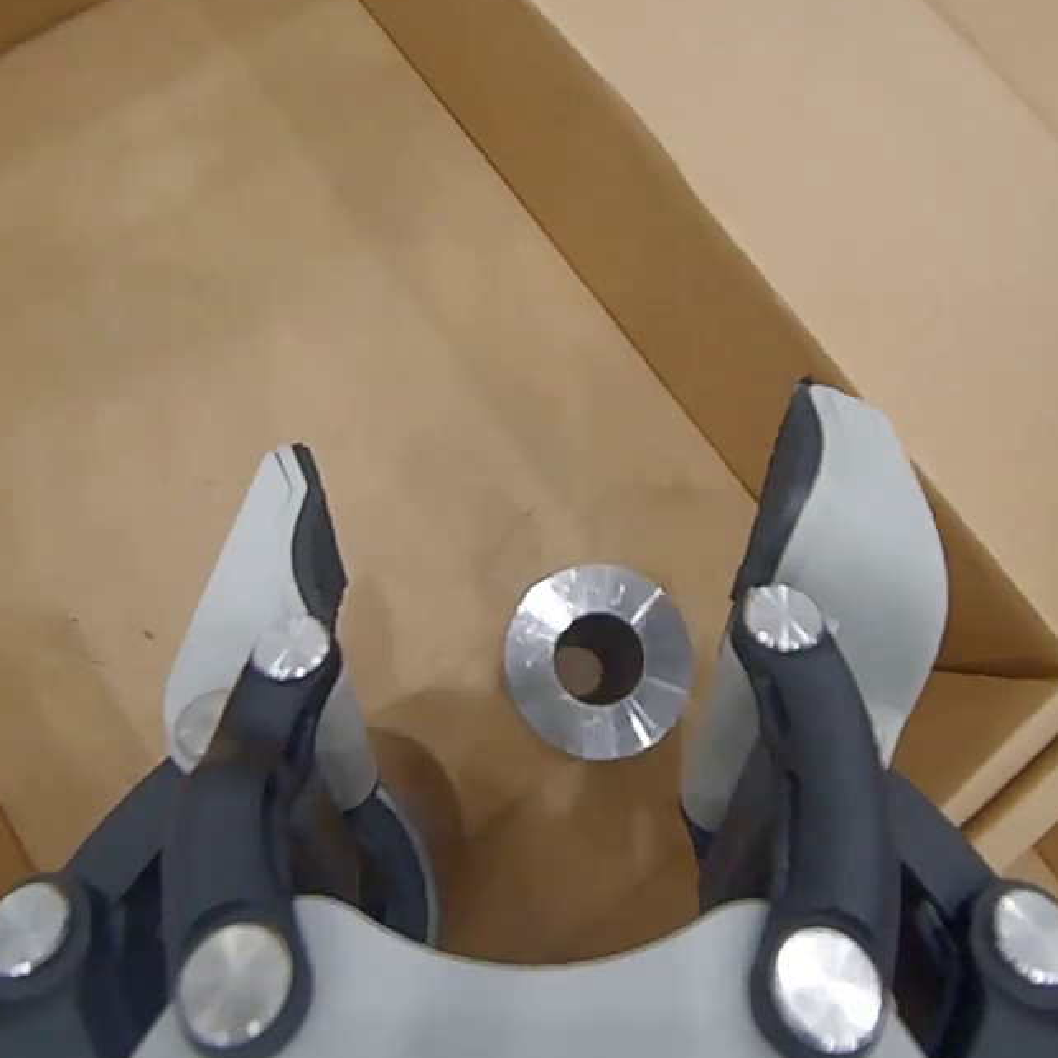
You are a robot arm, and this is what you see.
Q1. Give me the width of the small metal disc located at x=612, y=623, please.
A1. That'd be about 5 centimetres.

